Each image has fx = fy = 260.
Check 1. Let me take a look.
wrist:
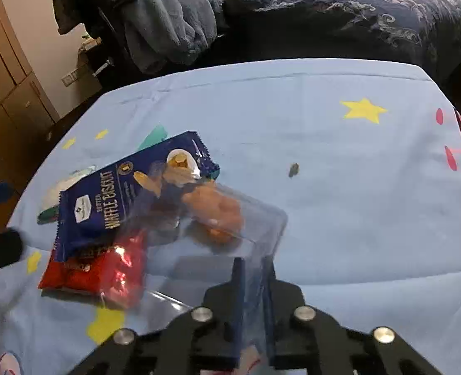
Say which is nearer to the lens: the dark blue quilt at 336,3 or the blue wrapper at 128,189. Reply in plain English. The blue wrapper, I think.
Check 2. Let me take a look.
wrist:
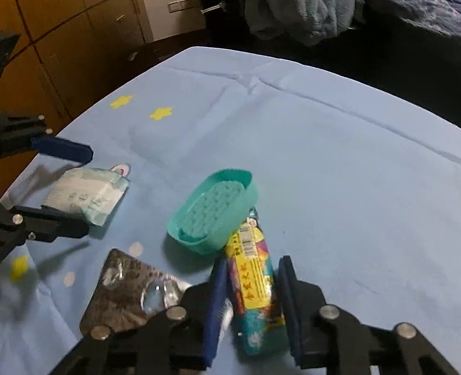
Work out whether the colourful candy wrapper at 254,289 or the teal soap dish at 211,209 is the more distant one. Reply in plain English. The teal soap dish is farther.
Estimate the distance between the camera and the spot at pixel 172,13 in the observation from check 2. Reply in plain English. I'd estimate 65.8 inches.
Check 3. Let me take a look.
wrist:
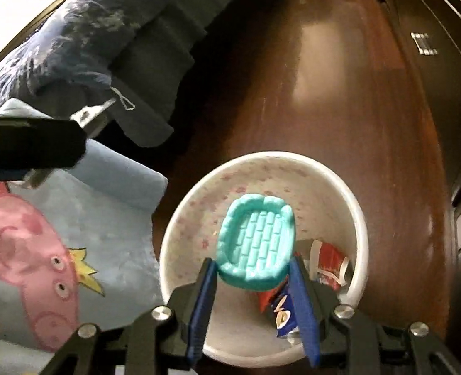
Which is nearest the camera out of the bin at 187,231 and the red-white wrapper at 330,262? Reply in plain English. The bin is in front.
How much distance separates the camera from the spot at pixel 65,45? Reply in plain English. Somewhere near 14.5 inches.
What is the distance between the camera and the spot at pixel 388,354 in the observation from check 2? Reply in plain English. Looks like 2.2 inches.
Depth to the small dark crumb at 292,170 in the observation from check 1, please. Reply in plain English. The depth is 7.6 inches.
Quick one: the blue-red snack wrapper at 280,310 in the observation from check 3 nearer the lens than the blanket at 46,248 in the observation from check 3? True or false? false
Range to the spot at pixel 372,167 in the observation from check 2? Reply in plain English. Roughly 6.3 inches from the viewpoint.
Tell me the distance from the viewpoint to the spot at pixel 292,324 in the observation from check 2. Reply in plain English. The spot at pixel 292,324 in the observation from check 2 sits about 3.0 inches away.
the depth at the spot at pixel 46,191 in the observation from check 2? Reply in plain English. About 7.9 inches.
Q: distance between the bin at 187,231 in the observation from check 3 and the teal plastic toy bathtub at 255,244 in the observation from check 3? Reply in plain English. My estimate is 7.5 inches.
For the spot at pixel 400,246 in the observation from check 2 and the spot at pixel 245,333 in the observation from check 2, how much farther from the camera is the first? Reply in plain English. 0.9 inches more distance.
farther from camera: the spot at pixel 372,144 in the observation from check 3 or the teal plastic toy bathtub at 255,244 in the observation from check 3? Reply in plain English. the spot at pixel 372,144 in the observation from check 3
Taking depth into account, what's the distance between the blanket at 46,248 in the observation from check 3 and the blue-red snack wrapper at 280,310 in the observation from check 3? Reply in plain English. It's about 12.5 inches.
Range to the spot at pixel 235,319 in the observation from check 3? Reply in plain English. The spot at pixel 235,319 in the observation from check 3 sits about 12.4 inches away.
